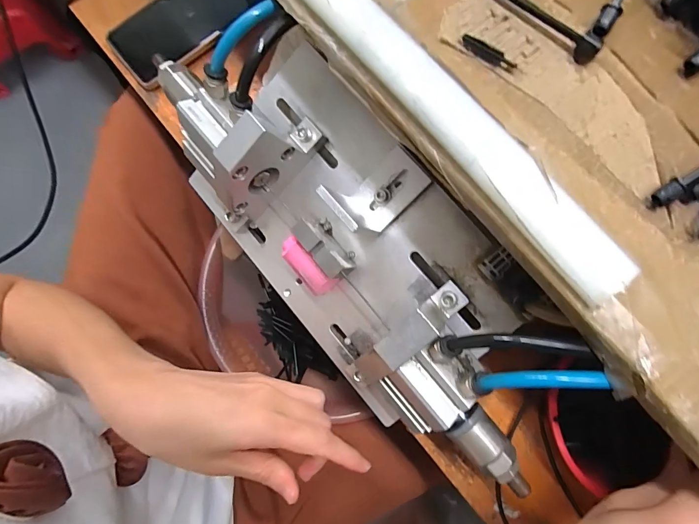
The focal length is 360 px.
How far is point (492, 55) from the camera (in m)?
0.195
